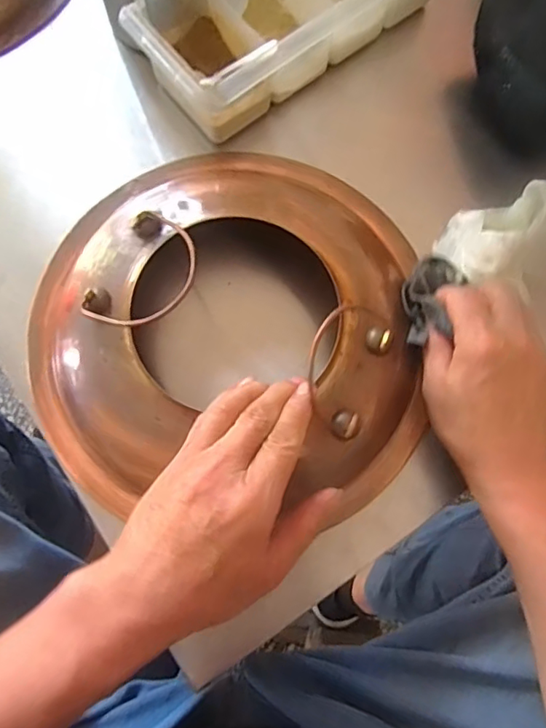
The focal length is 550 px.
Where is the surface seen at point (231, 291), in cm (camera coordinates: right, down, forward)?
(-3.4, -6.0, 45.3)

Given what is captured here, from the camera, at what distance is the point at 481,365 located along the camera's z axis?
336 mm

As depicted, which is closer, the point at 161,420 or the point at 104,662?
the point at 104,662

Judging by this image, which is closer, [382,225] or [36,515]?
[382,225]

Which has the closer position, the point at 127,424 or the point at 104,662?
the point at 104,662

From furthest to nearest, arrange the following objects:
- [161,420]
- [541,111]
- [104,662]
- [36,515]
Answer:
[36,515] → [541,111] → [161,420] → [104,662]

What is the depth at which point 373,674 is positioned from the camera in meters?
0.422

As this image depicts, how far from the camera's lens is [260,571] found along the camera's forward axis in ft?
0.945

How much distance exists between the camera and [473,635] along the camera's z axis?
0.423 metres

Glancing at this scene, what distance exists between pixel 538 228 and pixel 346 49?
0.212 meters

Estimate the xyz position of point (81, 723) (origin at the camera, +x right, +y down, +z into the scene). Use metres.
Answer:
(-0.135, 0.253, 0.386)

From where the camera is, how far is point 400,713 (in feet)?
1.290

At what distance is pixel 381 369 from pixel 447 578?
0.956 ft

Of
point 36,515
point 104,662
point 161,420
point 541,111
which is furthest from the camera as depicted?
point 36,515

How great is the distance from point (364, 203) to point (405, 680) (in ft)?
1.205

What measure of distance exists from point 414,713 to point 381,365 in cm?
24.9

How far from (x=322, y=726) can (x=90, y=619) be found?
20.1 cm

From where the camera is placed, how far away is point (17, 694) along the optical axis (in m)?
0.266

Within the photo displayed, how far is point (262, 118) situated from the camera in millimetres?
455

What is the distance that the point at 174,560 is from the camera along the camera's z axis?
279mm

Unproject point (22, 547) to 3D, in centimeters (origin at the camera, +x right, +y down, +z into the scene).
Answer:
(-17.8, 13.0, 39.0)

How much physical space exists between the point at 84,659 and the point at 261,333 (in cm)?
26.8

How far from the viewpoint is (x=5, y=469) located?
0.431 meters
